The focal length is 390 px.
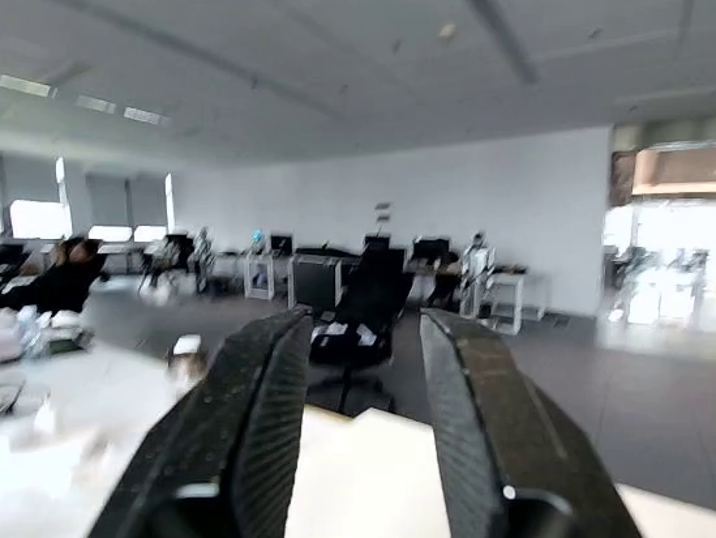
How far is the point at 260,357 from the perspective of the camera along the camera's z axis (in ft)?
0.227

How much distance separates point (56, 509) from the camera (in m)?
0.514

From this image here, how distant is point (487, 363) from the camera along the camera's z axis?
0.066m

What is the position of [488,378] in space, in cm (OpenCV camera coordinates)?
(2.1, 1.8, 6.3)

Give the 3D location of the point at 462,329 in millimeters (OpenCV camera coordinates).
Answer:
(20, 12, 76)

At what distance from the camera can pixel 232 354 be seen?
2.77 inches

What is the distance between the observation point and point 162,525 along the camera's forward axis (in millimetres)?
50

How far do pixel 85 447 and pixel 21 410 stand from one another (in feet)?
0.807

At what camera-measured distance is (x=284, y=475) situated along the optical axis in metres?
0.069

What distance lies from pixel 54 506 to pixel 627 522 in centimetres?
71.3

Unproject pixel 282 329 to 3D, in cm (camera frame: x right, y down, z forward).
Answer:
(-1.5, 1.2, 7.7)

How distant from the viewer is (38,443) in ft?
2.056

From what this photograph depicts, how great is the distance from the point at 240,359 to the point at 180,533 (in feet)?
0.087

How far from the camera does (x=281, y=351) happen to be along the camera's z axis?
7.1 cm

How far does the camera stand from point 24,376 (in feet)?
3.212

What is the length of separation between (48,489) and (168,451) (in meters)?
0.705
